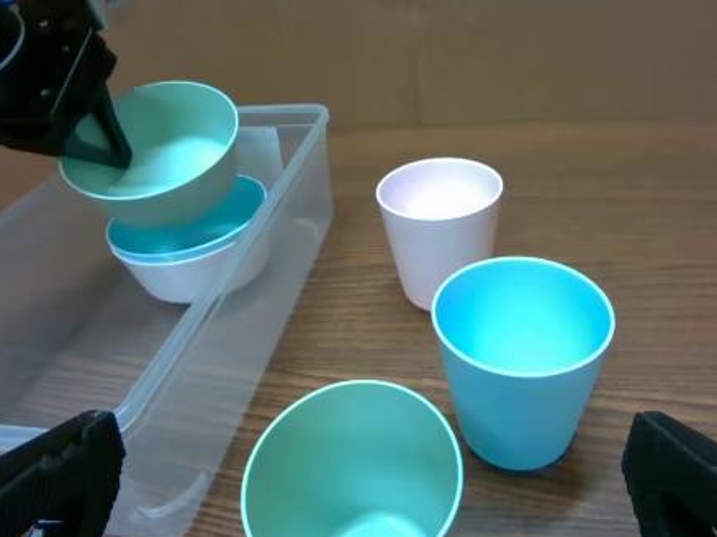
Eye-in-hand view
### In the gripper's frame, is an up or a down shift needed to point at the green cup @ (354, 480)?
Move the gripper down.

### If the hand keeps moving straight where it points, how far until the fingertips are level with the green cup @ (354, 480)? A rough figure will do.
About 10 cm along the axis.

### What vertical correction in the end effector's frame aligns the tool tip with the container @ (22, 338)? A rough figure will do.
Shift 13 cm down.

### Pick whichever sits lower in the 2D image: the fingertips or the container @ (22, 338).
The fingertips are lower in the 2D image.

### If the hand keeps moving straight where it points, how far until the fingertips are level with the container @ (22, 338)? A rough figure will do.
About 22 cm along the axis.

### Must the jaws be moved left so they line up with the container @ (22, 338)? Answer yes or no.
Yes

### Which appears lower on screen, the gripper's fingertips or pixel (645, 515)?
Pixel (645, 515) is lower in the image.

